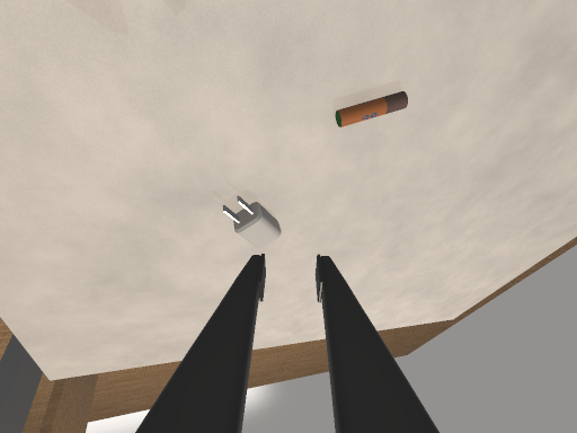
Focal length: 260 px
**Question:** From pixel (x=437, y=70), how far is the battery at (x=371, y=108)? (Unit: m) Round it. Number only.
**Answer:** 0.05

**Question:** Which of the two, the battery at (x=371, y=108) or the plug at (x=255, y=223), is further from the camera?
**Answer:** plug

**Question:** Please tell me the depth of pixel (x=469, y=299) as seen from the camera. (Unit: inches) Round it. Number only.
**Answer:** 21

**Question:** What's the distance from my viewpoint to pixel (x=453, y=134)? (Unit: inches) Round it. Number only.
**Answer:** 8

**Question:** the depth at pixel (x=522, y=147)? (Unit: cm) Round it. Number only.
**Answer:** 24

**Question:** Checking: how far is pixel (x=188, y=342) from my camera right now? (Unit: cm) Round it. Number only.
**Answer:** 34

